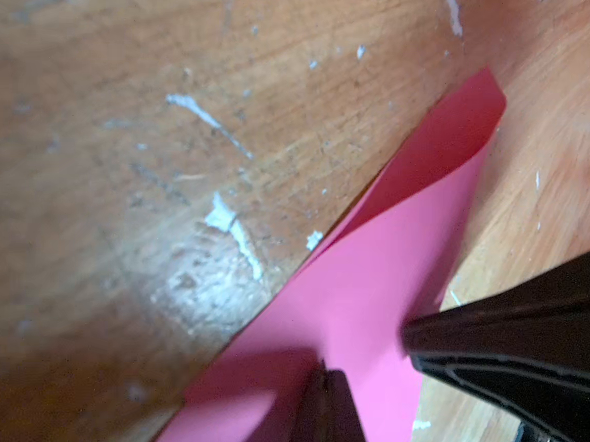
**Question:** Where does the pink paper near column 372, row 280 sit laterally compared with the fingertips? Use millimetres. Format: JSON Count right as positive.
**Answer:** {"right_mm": 16}

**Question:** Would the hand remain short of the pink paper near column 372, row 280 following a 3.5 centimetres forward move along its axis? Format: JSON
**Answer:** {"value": false}

